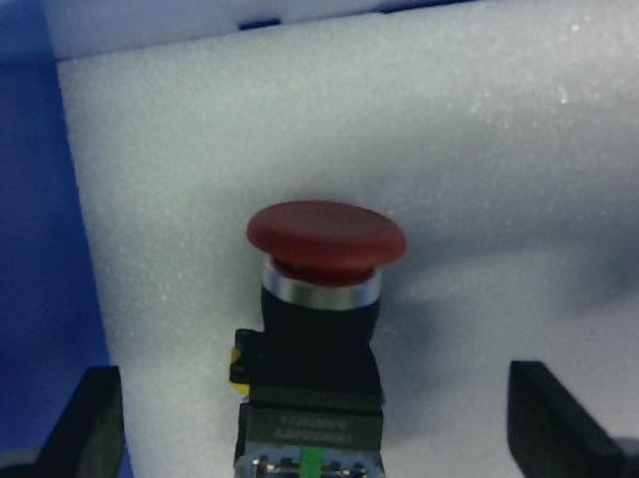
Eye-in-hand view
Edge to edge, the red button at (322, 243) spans 0.04 metres.
